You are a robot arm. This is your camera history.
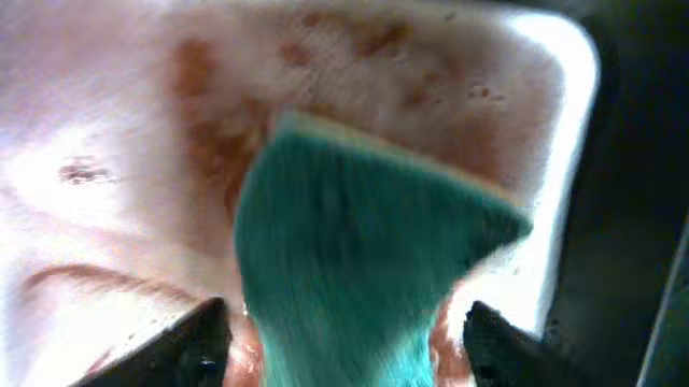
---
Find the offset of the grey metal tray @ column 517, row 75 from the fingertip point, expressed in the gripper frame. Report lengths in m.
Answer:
Shift 0.051 meters right, 0.059 meters up and 0.035 meters forward.
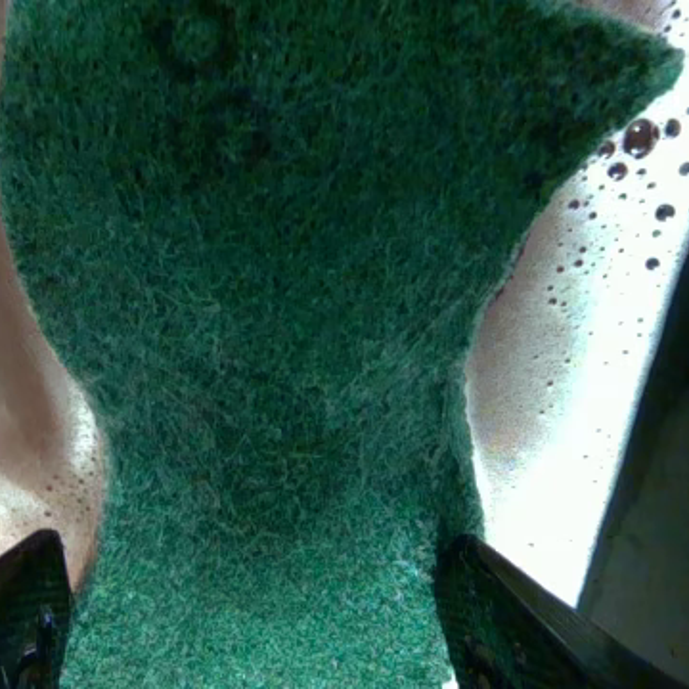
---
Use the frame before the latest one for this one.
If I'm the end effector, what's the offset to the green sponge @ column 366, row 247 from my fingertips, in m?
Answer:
I'd say 0.007 meters right, 0.012 meters up and 0.016 meters forward.
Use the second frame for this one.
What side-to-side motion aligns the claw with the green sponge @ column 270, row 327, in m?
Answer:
I'd say 0.003 meters right.
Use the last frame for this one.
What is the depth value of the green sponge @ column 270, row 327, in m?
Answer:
Estimated at 0.081 meters.
